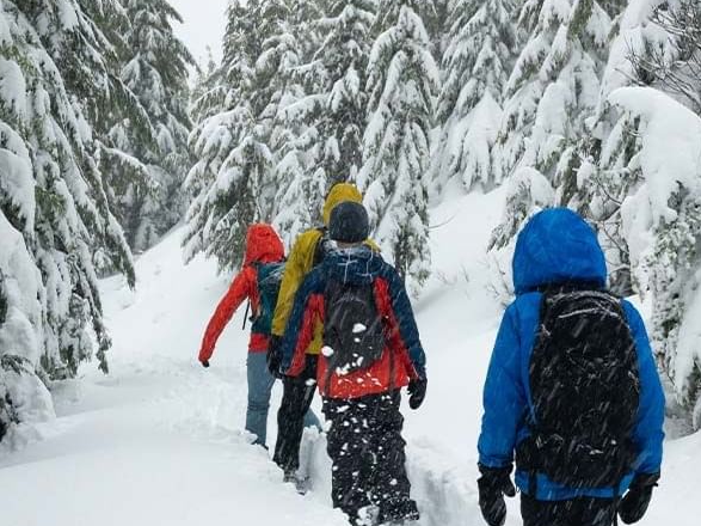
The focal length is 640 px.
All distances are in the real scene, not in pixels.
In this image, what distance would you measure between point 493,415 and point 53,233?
7143 millimetres

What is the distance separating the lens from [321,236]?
535 cm

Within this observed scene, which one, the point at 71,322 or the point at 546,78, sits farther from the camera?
the point at 546,78

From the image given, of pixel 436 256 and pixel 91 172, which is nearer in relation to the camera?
pixel 91 172

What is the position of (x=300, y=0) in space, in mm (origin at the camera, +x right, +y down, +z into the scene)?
(-1914, -10203, 25082)

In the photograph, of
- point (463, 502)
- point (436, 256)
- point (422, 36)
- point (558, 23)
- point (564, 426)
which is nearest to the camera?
point (564, 426)

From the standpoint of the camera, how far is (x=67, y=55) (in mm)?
8767

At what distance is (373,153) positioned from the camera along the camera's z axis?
691 inches

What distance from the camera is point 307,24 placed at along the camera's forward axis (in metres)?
24.2

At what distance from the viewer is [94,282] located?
31.1ft

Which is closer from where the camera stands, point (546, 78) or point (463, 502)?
point (463, 502)

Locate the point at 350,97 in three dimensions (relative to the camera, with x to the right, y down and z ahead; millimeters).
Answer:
(25, -4768, 18508)

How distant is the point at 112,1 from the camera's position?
11.5 meters

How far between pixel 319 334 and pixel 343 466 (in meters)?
1.00

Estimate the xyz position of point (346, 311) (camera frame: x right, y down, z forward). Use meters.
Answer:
(-0.02, 0.35, 4.64)

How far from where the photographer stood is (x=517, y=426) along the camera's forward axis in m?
2.77

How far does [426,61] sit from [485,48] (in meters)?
5.95

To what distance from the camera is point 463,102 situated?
74.0 ft

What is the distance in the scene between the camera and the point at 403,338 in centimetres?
482

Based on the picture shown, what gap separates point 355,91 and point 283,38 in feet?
16.6

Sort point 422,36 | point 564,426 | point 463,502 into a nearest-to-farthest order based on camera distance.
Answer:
point 564,426 < point 463,502 < point 422,36

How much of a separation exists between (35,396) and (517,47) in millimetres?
20980

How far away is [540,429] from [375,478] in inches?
91.0
